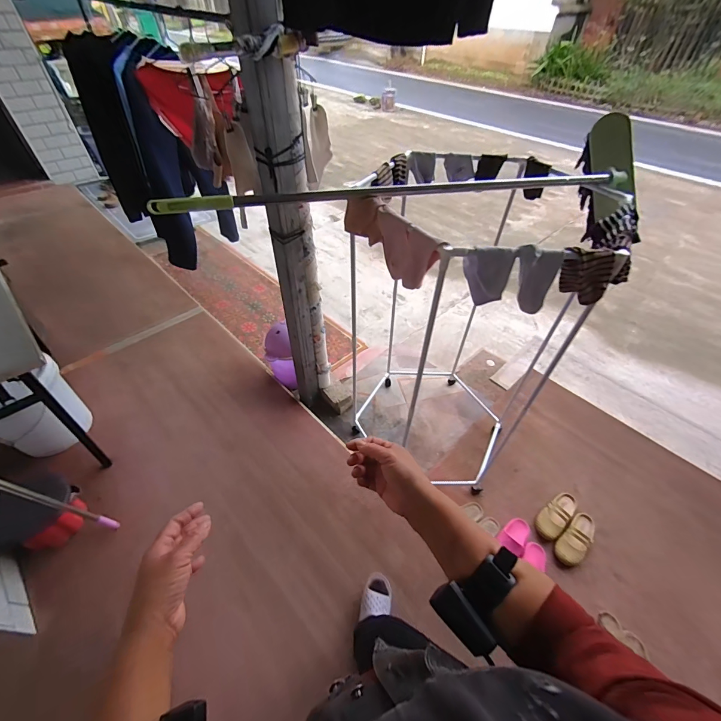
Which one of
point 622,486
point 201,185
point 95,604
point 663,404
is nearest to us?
point 95,604

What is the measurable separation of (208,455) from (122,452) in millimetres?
385

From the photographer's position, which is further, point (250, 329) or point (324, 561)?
point (250, 329)

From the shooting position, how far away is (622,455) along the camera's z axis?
165.3 cm

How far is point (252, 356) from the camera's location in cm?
199.9

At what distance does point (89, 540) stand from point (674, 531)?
234.2cm

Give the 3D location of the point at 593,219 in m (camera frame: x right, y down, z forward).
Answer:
(0.707, -0.428, 1.036)

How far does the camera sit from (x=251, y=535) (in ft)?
4.41

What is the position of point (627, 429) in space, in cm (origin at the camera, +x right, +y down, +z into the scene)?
(136.7, 35.4, 175.2)

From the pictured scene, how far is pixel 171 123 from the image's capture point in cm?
132.9

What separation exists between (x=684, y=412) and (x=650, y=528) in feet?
2.61

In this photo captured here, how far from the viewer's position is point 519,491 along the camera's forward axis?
160.3 cm

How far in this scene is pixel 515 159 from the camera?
1.15m

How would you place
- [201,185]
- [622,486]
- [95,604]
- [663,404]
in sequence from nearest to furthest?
[95,604], [622,486], [663,404], [201,185]

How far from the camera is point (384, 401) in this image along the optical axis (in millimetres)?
1951

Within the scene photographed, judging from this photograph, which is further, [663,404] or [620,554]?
[663,404]

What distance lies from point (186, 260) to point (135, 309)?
513 millimetres

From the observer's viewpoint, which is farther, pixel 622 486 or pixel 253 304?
pixel 253 304

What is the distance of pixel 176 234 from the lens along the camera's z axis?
1.93 m

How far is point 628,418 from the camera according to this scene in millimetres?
1842

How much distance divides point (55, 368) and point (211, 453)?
0.73 m

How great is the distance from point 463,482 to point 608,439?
827mm

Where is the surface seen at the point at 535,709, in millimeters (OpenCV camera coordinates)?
(118, 235, 231)
